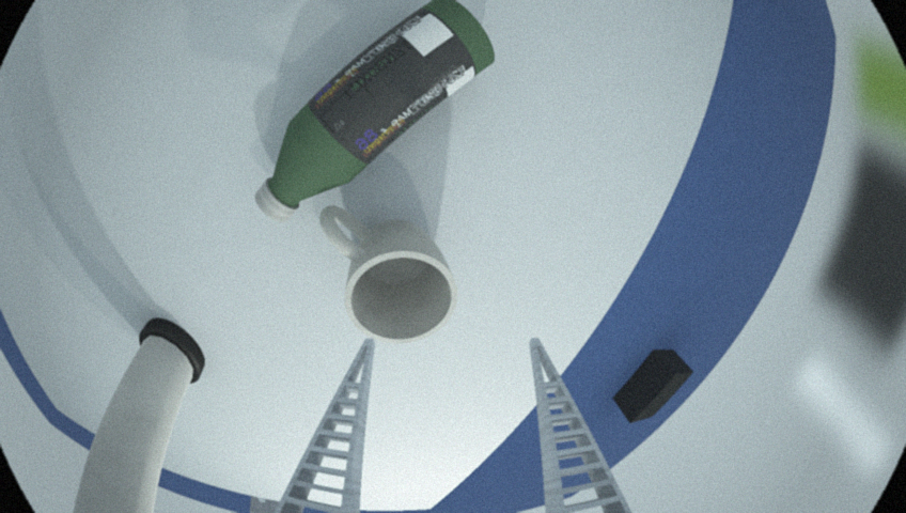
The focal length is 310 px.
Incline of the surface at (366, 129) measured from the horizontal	22°
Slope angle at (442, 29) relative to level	14°
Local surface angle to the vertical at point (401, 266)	90°
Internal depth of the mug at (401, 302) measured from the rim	6 centimetres
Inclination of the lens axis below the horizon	59°
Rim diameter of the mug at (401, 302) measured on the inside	7 centimetres
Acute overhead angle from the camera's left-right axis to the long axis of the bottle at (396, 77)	39°
